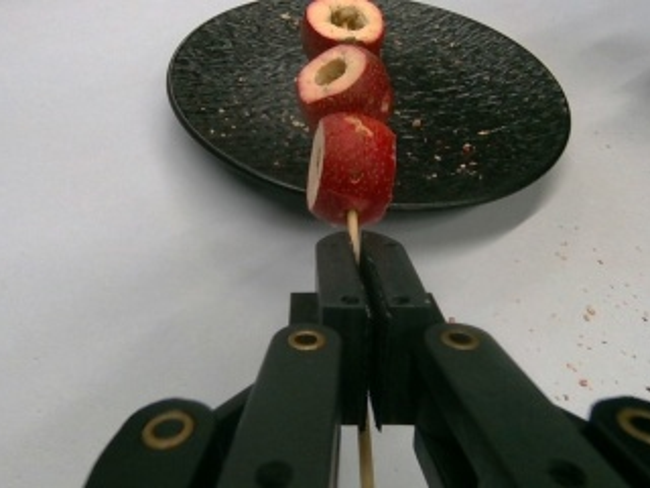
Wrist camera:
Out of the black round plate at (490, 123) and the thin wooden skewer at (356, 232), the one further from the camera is the black round plate.
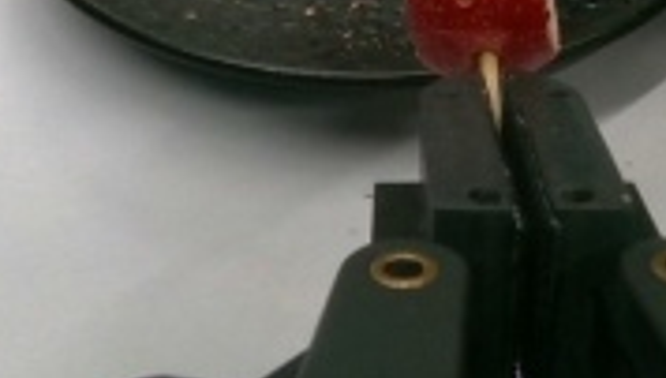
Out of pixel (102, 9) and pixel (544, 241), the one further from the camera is pixel (102, 9).
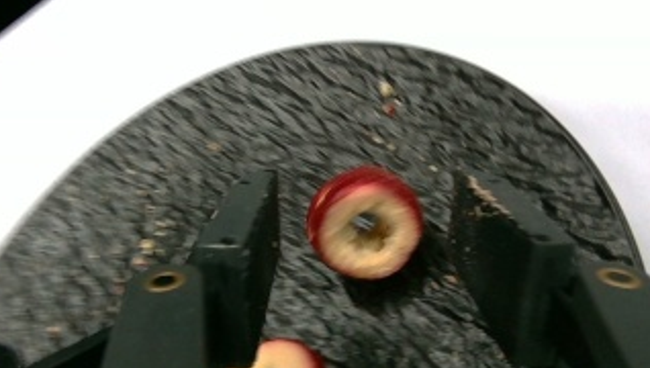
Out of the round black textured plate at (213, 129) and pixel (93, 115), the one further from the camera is pixel (93, 115).
